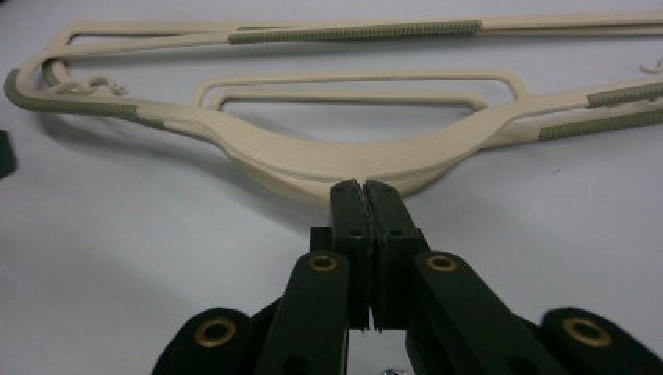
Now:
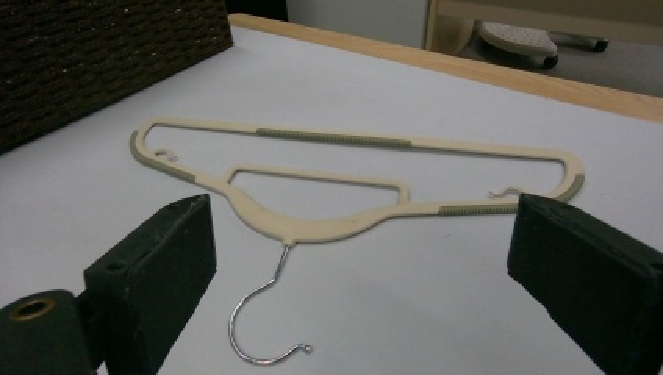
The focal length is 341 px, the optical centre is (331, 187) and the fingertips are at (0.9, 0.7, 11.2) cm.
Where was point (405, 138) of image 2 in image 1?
[468, 19]
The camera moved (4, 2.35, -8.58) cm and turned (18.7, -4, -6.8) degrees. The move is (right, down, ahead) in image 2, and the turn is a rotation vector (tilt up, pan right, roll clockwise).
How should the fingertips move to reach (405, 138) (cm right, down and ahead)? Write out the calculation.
Match in image 1: (468, 19)
Lens distortion: small
With the camera's turn undone = (468, 19) rotated by (-18.7, 4, 6.8) degrees = (494, 156)
Shift in x = 494 - 405 = 89 px
Pixels from centre = 494 - 331 = 163 px
Depth = (focal length * move right - pixels from centre * move ahead) / shift = (341 * 4 - 163 * (-8.58)) / 89 = (1364 - (-1398.54)) / 89 = 2762.54 / 89 = 31.0 cm
Right of the camera = (x - centre x) * depth / focal length = (405 - 331) * 31.0 / 341 = 6.7 cm
Down from the camera = (y - centre y) * depth / focal length = (138 - 187) * 31.0 / 341 = -4.5 cm
Offset = (right, down, depth) - fingertips = (6.7, -4.5, 31.0) - (0.9, 0.7, 11.2) = (5.8, -5.2, 19.8) cm
If I closed now, would that point be between the fingertips? no
